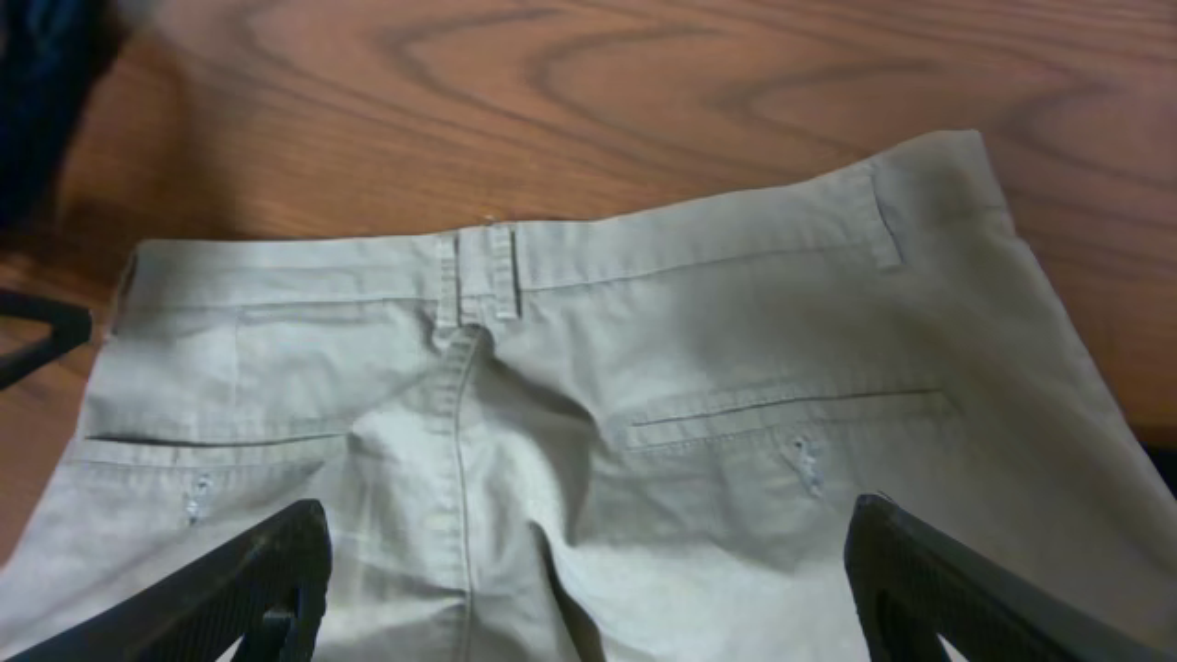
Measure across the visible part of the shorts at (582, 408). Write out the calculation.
Real span: about 47.7 cm
Edge pixels: (78, 428), (1106, 388)
Span in the image = sqrt((1106 - 78)^2 + (428 - 388)^2) = 1029 px
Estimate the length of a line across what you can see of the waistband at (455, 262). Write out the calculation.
Real span: about 43.8 cm
Edge pixels: (137, 306), (999, 188)
Span in the image = sqrt((999 - 137)^2 + (306 - 188)^2) = 870 px
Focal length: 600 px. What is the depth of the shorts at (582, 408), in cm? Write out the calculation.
Depth = focal length * real span / span in the image = 600 * 47.7 / 1029 = 27.8 cm
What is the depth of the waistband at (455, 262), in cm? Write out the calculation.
Depth = focal length * real span / span in the image = 600 * 43.8 / 870 = 30.2 cm
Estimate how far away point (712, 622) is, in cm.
21.9
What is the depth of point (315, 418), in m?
0.29
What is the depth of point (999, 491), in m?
0.23
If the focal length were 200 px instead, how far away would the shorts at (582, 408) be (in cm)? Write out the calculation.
Depth = focal length * real span / span in the image = 200 * 47.7 / 1029 = 9.3 cm
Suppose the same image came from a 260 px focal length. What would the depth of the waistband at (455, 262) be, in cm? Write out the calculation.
Depth = focal length * real span / span in the image = 260 * 43.8 / 870 = 13.1 cm
